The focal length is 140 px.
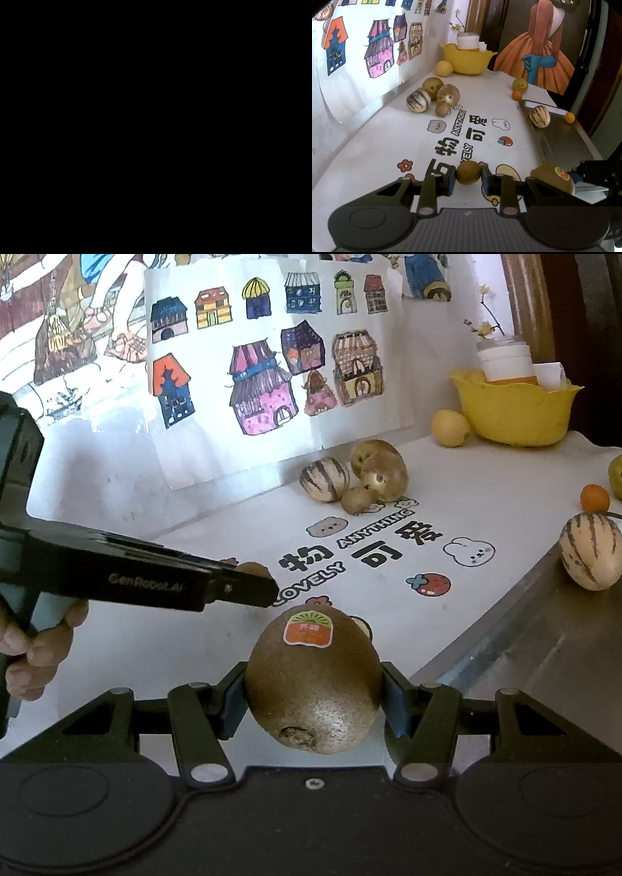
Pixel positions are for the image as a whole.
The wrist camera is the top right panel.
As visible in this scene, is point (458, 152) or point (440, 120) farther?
point (440, 120)

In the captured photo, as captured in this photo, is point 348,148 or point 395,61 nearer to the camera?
point 348,148

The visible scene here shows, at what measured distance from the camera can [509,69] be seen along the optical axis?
82.8 centimetres

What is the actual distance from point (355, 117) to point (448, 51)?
14.93 inches

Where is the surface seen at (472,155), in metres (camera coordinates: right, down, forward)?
(0.006, 0.032, 0.218)

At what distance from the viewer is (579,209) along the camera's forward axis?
0.157ft

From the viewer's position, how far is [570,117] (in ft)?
1.113

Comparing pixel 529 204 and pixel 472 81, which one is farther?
pixel 472 81

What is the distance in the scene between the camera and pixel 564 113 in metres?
0.389

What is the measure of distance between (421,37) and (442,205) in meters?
0.409

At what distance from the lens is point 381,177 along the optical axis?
0.156 meters

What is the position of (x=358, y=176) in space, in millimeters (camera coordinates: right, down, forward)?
(-148, 56, 145)

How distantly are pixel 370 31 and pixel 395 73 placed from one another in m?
0.122

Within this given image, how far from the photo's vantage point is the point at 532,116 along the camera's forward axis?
0.982 ft

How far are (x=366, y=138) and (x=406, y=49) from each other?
226 mm

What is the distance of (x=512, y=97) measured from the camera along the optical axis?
407mm

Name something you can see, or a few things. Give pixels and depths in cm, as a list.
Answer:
- small brown fruit (468,172): 14.1 cm
- yellow bowl (467,59): 44.0 cm
- white printed table cover (393,139): 21.0 cm
- small orange fruit (569,117): 34.0 cm

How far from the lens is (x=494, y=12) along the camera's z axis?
0.589 metres
